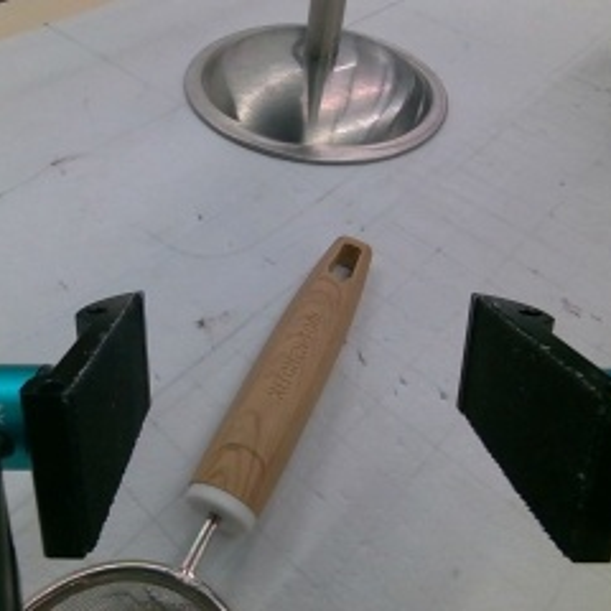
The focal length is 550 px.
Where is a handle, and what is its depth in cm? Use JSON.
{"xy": [286, 383], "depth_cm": 17.1}
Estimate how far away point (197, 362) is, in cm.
19.4
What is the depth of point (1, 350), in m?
0.19
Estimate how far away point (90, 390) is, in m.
0.08
